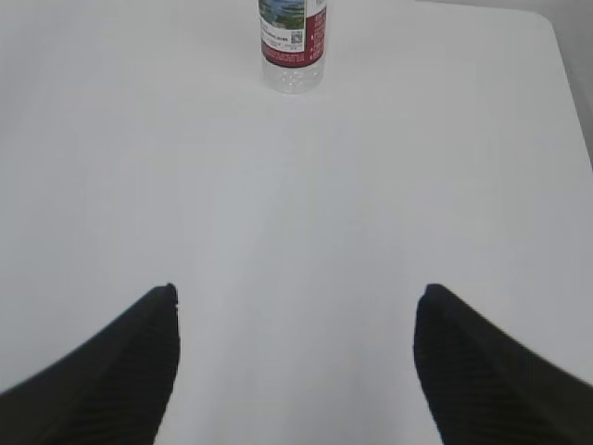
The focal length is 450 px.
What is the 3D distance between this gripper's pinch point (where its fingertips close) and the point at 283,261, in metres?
0.239

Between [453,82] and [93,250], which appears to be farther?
[453,82]

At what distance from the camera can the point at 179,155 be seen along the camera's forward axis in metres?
0.422

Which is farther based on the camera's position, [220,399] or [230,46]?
[230,46]

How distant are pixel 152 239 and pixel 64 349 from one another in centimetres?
9.9

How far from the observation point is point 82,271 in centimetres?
35.1

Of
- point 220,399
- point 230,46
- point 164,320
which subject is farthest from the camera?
point 230,46

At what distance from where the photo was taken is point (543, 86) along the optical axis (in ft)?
1.579

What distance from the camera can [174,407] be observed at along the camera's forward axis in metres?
0.297

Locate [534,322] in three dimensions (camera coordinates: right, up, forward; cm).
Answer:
(17.2, -8.5, 33.4)

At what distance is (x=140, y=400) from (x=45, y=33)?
54.2cm

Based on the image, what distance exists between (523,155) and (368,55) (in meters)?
0.196

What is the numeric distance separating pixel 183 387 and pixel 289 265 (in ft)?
0.374

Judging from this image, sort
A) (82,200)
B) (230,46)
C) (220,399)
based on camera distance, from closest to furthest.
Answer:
1. (220,399)
2. (82,200)
3. (230,46)

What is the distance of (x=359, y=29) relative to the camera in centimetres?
53.3

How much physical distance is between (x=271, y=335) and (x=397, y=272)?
10.9 cm

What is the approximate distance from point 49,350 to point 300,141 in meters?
0.265

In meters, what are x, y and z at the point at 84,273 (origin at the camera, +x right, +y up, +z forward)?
(-0.163, -0.053, 0.350)

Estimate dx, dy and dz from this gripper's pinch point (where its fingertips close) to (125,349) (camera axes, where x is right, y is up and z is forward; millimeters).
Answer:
(-31, -2, -35)

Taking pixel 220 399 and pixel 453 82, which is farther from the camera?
pixel 453 82

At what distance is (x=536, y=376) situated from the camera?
0.076 metres

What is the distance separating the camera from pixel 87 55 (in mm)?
496

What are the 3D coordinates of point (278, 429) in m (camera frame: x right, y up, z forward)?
(-0.013, -0.142, 0.290)

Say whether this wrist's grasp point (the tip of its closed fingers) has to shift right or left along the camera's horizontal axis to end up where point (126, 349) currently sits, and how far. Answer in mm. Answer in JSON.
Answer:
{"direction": "left", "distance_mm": 31}

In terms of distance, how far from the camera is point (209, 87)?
474 millimetres

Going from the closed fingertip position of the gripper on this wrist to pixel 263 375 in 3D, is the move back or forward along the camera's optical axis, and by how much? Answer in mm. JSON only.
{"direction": "forward", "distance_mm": 188}

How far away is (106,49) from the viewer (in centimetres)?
50.3
